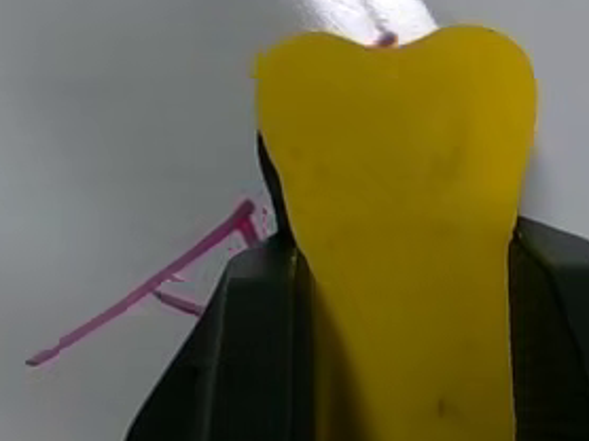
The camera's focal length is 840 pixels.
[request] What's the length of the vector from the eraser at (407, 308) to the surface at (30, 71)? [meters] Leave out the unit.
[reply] 0.070
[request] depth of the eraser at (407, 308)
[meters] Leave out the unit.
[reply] 0.091
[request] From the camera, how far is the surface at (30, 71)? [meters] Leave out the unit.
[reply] 0.126
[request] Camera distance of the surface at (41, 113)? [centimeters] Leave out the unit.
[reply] 12.5
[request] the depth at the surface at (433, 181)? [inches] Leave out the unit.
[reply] 3.6
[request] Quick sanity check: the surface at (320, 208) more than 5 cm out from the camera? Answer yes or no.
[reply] Yes
